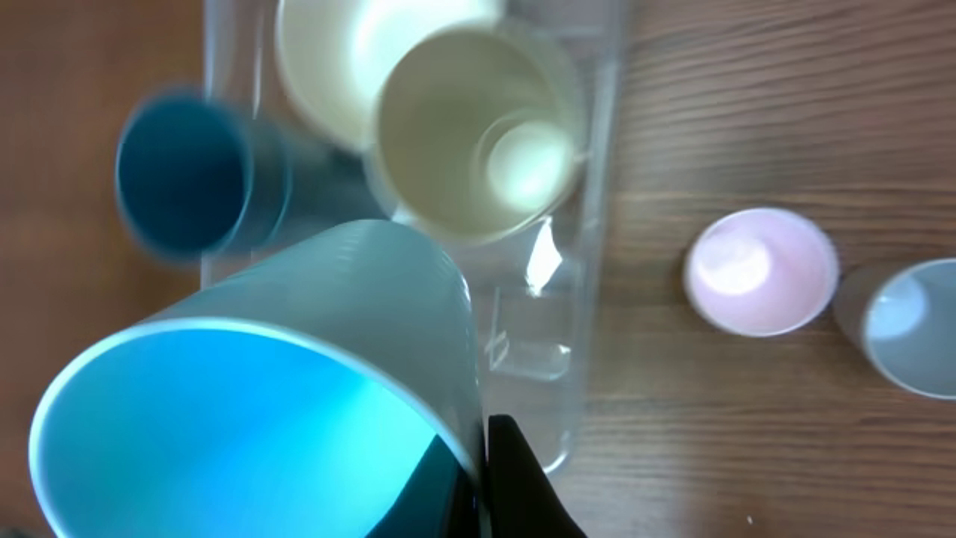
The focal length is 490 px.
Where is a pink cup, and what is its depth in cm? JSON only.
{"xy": [762, 268], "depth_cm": 33.3}
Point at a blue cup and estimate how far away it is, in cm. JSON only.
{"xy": [227, 417], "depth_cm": 12.2}
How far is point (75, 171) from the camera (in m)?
0.572
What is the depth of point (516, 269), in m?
0.415
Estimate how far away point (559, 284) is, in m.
0.405
